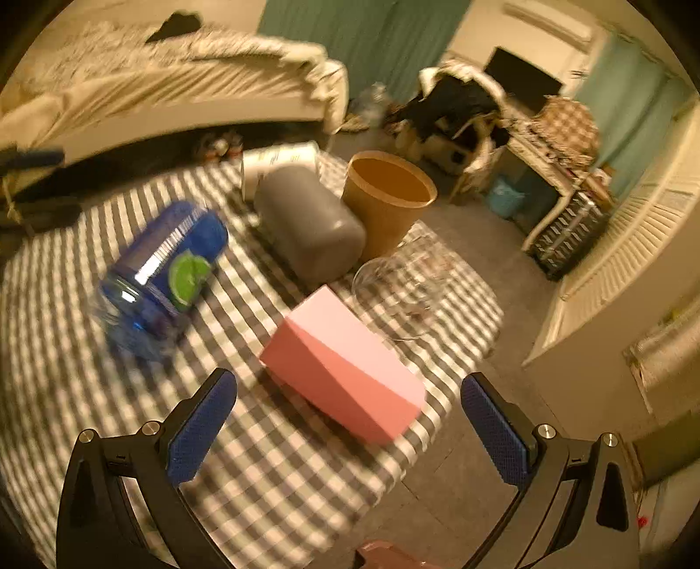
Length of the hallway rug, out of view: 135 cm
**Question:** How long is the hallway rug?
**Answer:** The hallway rug is 135 cm long.

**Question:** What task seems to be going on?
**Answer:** Picking up objects from a table

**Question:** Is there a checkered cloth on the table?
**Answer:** Yes, a checkered cloth covers the table.

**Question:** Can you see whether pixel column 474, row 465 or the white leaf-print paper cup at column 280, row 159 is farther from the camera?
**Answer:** pixel column 474, row 465

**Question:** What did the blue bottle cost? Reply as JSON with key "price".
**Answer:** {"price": "can't tell from the photo"}

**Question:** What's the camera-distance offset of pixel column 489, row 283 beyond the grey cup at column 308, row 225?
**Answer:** about 112.9 centimeters

